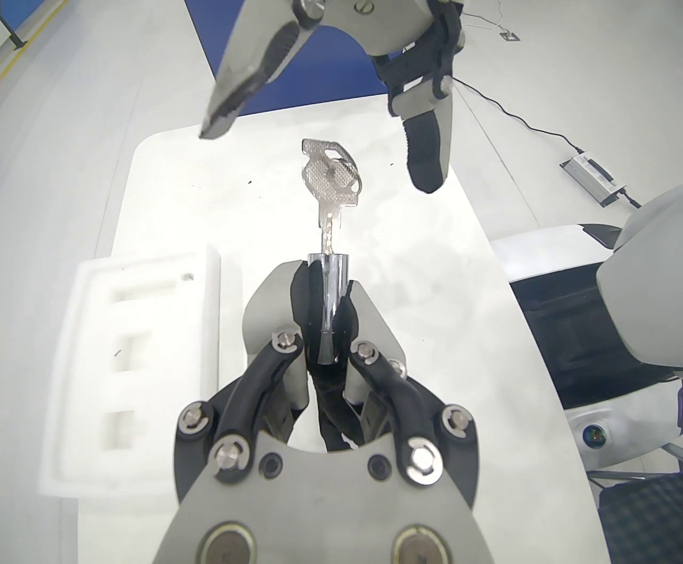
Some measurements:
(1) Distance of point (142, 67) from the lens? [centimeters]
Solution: roughly 172 centimeters
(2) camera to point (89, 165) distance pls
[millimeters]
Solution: roughly 1352 millimeters
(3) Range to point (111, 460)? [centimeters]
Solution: roughly 26 centimeters
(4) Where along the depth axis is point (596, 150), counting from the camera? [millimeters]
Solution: roughly 1229 millimeters
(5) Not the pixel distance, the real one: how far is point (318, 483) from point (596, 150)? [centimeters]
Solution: roughly 201 centimeters
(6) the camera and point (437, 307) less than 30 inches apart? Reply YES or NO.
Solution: YES
